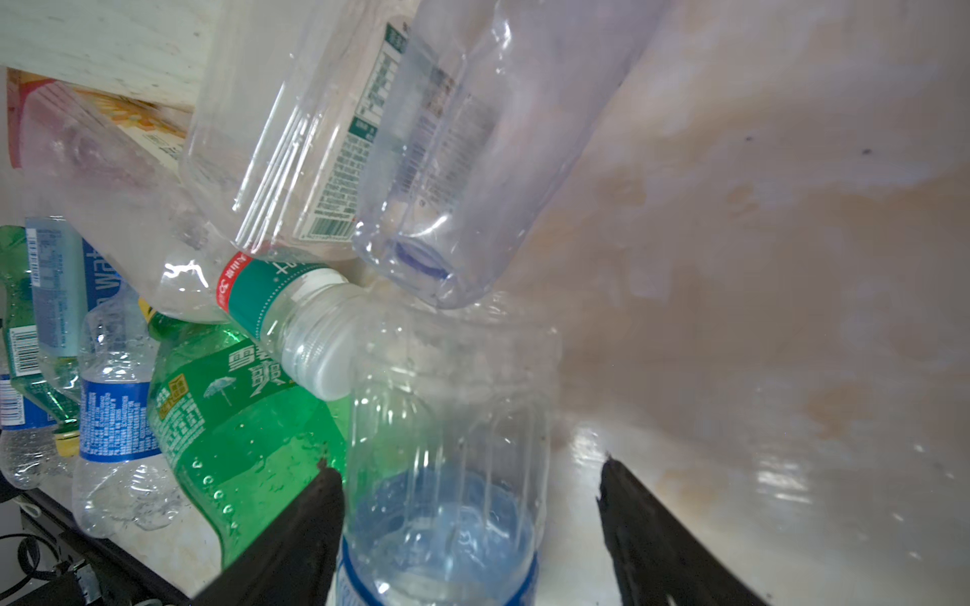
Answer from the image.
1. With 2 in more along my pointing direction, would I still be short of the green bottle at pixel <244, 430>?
No.
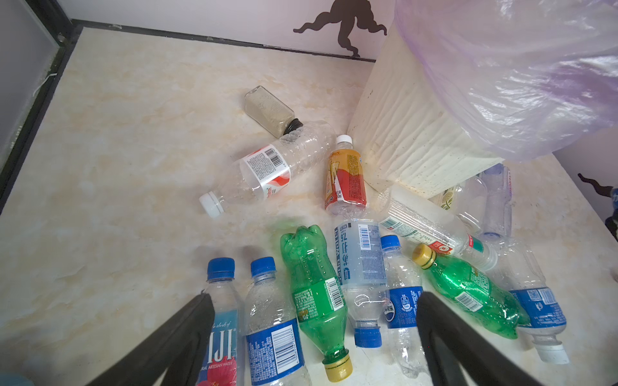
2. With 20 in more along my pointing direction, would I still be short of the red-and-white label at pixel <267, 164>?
No.
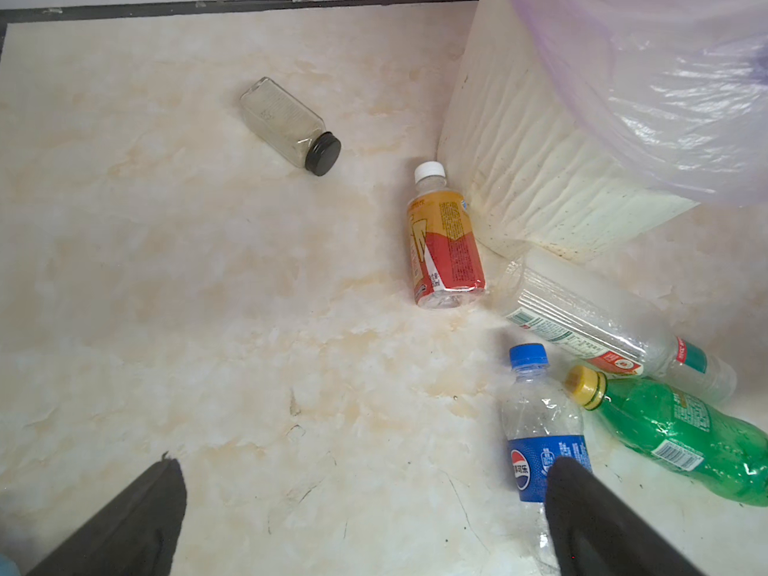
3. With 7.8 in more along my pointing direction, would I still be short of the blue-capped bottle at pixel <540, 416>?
No.
